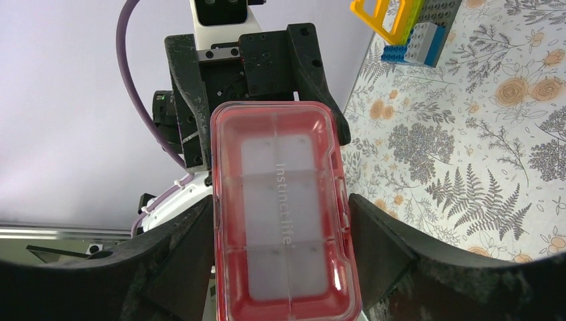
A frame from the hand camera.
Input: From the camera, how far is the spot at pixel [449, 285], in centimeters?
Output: It's 5.6 centimetres away.
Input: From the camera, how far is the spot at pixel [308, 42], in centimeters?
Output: It's 22.0 centimetres away.
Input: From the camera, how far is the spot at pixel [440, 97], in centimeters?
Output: It's 49.5 centimetres away.
